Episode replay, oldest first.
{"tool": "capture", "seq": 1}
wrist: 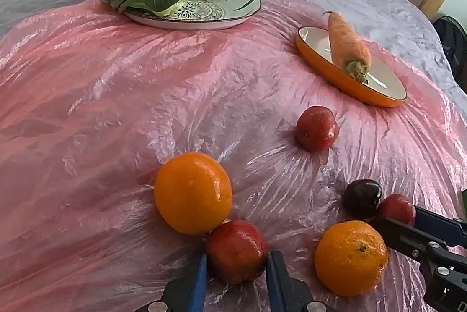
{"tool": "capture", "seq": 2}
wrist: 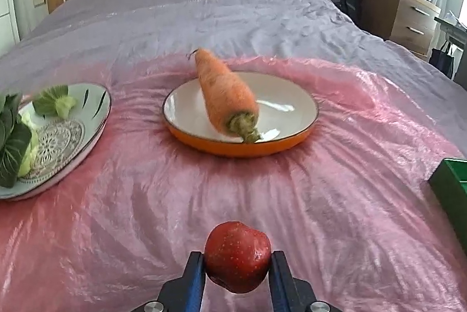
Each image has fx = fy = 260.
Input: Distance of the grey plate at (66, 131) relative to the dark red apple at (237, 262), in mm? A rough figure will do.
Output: 283 millimetres
